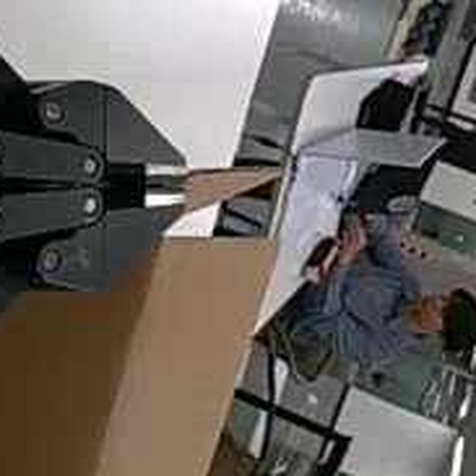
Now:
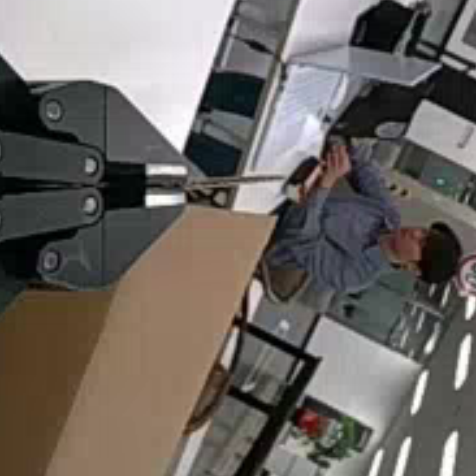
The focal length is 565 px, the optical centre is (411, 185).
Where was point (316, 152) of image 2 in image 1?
[331, 232]
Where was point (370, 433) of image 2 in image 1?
out of view
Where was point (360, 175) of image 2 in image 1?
[377, 248]
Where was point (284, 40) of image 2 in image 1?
[293, 134]
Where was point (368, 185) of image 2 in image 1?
[386, 257]
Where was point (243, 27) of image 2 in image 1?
[255, 123]
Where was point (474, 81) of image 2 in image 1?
out of view
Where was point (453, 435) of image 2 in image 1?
out of view
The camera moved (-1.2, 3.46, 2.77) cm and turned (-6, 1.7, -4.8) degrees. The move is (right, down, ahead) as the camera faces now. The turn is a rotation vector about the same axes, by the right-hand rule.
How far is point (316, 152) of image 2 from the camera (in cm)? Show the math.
Same point in image 1: (331, 232)
Lens distortion: small
With the camera's turn undone = (331, 232) rotated by (6, -1.7, 4.8) degrees = (313, 165)
Disparity in y = 165 - 152 = 13 px
Pixels from centre = 165 - 185 = -20 px
Depth = (focal length · move down - pixels from centre · move ahead) / disparity = (565 · 3.46 - (-20) · 2.77) / 13 = (1954.9 - (-55.4)) / 13 = 2010.3 / 13 = 154.6 cm
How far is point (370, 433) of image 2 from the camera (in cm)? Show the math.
Same point in image 1: out of view, so can't triangulate
Depth ≈ 1061.5 cm
